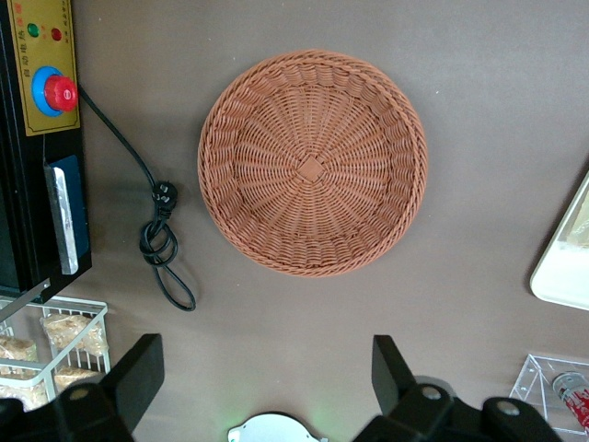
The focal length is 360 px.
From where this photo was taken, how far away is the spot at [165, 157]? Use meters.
Looks like 0.525 m.
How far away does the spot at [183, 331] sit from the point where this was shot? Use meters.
The depth is 0.643 m.
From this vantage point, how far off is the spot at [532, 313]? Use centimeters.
About 56.6 cm from the camera.
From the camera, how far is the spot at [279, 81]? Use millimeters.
The camera is 444 mm from the spot at [279, 81].
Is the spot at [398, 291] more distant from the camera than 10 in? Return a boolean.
true
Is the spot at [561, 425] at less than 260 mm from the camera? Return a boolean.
false
